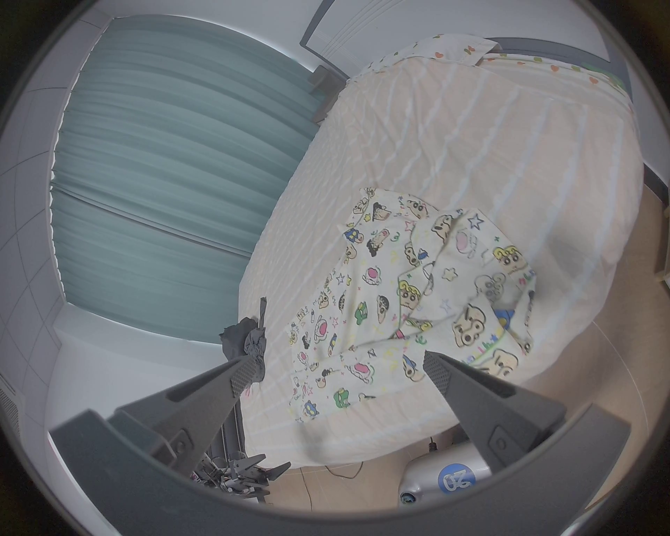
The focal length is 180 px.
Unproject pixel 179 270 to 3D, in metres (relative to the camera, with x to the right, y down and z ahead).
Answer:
(-1.580, 0.024, 1.497)

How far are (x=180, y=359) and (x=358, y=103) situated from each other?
297.4 centimetres

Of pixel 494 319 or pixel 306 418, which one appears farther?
pixel 306 418

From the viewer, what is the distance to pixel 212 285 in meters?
1.749

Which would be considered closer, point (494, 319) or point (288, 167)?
point (494, 319)

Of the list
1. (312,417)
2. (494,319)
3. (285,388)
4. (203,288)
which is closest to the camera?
(494,319)

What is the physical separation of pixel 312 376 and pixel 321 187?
679 mm

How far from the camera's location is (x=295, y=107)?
118.0 centimetres

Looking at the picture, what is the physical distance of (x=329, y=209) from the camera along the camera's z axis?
0.602 meters

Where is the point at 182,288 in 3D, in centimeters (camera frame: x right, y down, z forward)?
(-165.6, 22.7, 160.5)

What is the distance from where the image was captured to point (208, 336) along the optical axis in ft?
6.784

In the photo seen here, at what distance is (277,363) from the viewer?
0.614m

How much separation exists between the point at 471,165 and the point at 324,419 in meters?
0.614

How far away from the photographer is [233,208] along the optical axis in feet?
4.734

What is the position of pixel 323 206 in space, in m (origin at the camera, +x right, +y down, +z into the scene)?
(-0.041, -0.227, 0.650)

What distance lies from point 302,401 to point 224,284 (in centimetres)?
181.3

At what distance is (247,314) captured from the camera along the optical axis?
1143mm

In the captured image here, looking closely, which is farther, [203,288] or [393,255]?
[203,288]

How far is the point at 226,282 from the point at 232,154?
129.6cm

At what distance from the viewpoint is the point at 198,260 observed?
5.053 ft

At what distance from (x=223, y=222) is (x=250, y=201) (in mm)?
322

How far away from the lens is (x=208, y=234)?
147.1 centimetres

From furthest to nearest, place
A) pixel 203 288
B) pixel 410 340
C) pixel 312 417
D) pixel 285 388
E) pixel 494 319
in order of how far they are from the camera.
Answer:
1. pixel 203 288
2. pixel 285 388
3. pixel 312 417
4. pixel 410 340
5. pixel 494 319
